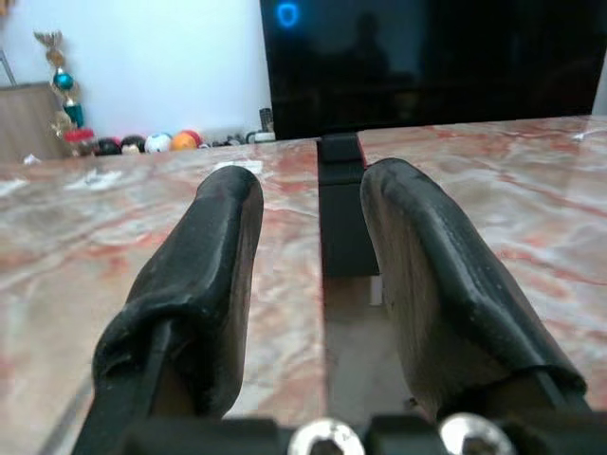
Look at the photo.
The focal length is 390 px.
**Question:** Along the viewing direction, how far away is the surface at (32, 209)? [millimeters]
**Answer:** 660 millimeters

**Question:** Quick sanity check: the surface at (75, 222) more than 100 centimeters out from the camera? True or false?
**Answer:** False

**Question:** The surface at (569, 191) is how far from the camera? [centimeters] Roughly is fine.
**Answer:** 50 centimeters

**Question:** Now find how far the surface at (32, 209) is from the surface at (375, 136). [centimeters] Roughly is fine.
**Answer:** 69 centimeters

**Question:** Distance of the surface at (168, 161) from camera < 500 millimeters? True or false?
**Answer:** False

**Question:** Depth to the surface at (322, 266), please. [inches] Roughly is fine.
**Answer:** 16 inches

